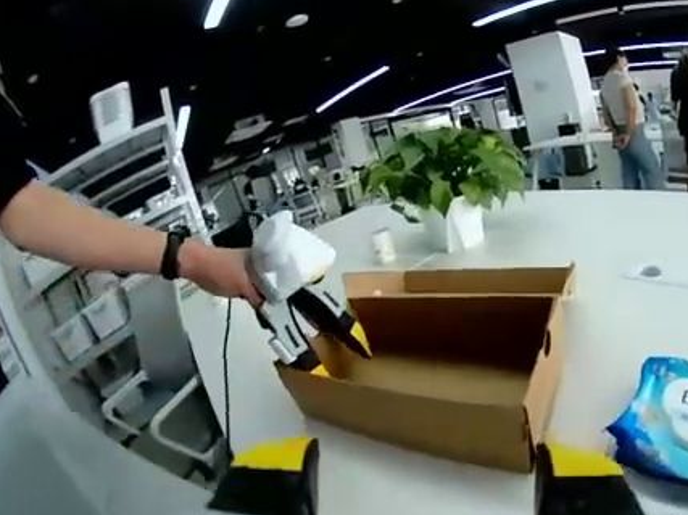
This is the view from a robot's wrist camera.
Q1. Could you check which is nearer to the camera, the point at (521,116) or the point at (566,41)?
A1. The point at (566,41).

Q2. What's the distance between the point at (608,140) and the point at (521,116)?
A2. 10.5 ft.

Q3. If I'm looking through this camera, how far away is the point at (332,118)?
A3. 19.3 ft.

